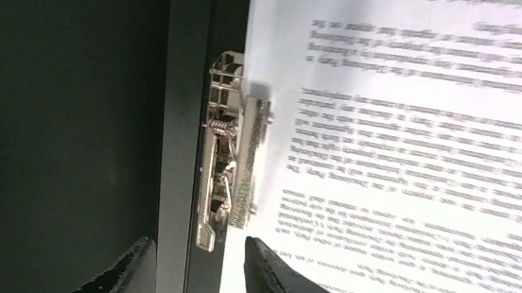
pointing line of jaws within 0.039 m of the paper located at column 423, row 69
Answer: nope
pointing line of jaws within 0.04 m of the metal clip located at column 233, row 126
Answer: yep
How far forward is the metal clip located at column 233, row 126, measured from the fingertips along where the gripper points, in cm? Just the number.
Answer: 6.3
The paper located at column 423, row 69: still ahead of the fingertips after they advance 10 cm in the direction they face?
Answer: nope
